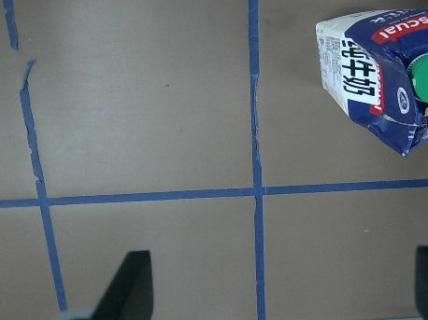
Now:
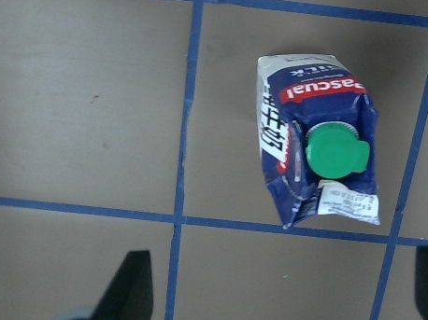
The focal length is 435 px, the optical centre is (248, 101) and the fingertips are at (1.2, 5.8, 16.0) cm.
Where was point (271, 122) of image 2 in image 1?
[356, 72]
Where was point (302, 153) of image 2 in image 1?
[410, 84]
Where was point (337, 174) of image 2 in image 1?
out of view
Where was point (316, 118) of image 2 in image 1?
[415, 51]
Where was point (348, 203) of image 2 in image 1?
out of view
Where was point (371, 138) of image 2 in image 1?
out of view
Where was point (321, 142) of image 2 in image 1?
[425, 71]
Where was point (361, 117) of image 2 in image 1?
out of view
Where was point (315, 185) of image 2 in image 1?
[422, 113]
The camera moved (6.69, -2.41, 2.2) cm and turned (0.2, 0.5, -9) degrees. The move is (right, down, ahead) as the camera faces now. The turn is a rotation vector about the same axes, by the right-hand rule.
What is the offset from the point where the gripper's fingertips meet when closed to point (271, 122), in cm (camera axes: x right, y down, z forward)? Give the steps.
Same point in image 1: (356, 72)
Lens distortion: small
Without the rotation = (356, 72) rotated by (-0.2, -0.5, 9) degrees = (355, 90)
Parallax in x = 355 − 271 = 84 px
Pixels from centre = 355 − 248 = 107 px
Depth = (focal length × move right − pixels from centre × move ahead) ÷ parallax = (435 × 6.69 − 107 × 2.2) ÷ 84 = (2910.15 − 235.4) ÷ 84 = 2674.75 ÷ 84 = 31.8 cm
Right of the camera = (x − centre x) × depth ÷ focal length = (271 − 248) × 31.8 ÷ 435 = 1.7 cm
Down from the camera = (y − centre y) × depth ÷ focal length = (122 − 101) × 31.8 ÷ 435 = 1.5 cm
Offset = (right, down, depth) − fingertips = (1.7, 1.5, 31.8) − (1.2, 5.8, 16.0) = (0.5, -4.3, 15.8) cm
Between the fingers? no
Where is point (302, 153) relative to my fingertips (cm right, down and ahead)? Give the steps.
Same point in image 1: (410, 84)
Lens distortion: small
Without the rotation = (410, 84) rotated by (-0.2, -0.5, 9) degrees = (406, 111)
Parallax in x = 406 − 302 = 104 px
Pixels from centre = 406 − 248 = 158 px
Depth = (focal length × move right − pixels from centre × move ahead) ÷ parallax = (435 × 6.69 − 158 × 2.2) ÷ 104 = (2910.15 − 347.6) ÷ 104 = 2562.55 ÷ 104 = 24.6 cm
Right of the camera = (x − centre x) × depth ÷ focal length = (302 − 248) × 24.6 ÷ 435 = 3.1 cm
Down from the camera = (y − centre y) × depth ÷ focal length = (153 − 101) × 24.6 ÷ 435 = 2.9 cm
Offset = (right, down, depth) − fingertips = (3.1, 2.9, 24.6) − (1.2, 5.8, 16.0) = (1.9, -2.9, 8.6) cm
Between the fingers? no
